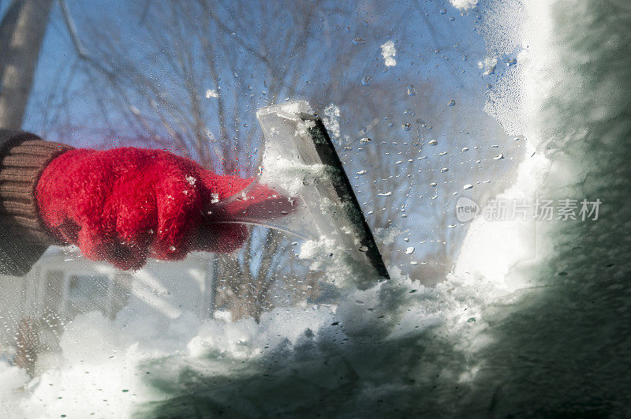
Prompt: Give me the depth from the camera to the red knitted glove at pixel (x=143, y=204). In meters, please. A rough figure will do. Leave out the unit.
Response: 0.33

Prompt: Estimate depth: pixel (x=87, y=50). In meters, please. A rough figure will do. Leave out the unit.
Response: 0.33

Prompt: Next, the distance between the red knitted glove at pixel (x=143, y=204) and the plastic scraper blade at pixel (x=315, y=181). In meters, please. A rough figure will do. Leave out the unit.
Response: 0.10

